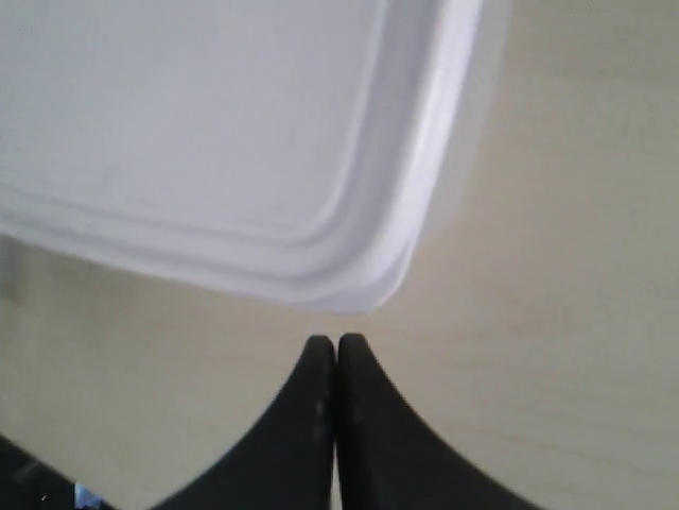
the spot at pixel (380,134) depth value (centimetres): 16.6
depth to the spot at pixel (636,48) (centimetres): 13.4
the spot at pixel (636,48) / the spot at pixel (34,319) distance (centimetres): 27.0
